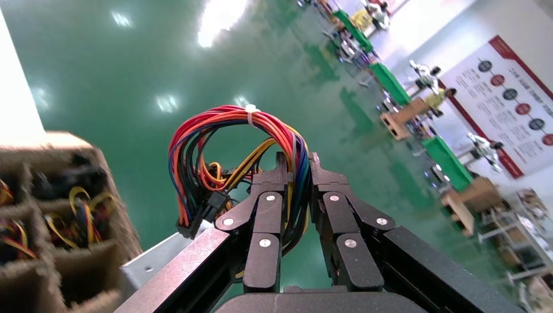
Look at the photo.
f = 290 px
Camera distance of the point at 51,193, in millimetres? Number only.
433
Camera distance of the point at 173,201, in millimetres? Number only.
1672
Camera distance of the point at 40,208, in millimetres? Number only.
413
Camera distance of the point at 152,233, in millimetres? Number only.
1492
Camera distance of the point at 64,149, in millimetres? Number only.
464
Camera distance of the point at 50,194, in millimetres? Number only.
432
